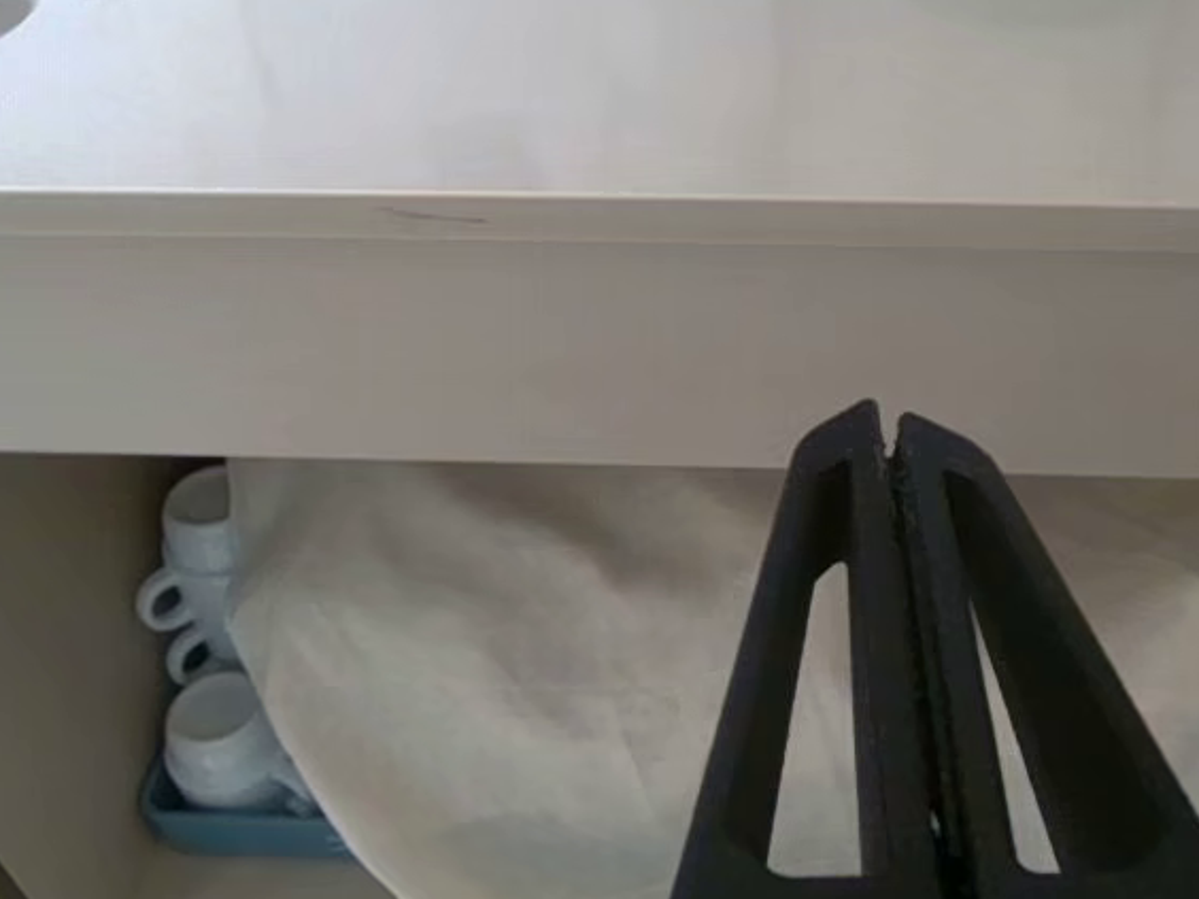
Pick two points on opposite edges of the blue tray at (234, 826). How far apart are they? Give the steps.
Actual span ~ 11.2 cm
Endpoints: (141, 794), (330, 860)
Span in the image = sqrt((330 - 141)**2 + (860 - 794)**2) = 200 px
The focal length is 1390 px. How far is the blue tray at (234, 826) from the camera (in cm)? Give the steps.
Distance from the camera = focal length * actual span / span in the image = 1390 * 11.2 / 200 = 77.8 cm
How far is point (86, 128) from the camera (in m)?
0.42
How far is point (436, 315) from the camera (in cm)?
41.2
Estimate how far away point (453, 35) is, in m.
0.46
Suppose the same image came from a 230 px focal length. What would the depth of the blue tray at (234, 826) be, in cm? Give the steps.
Distance from the camera = focal length * actual span / span in the image = 230 * 11.2 / 200 = 12.9 cm
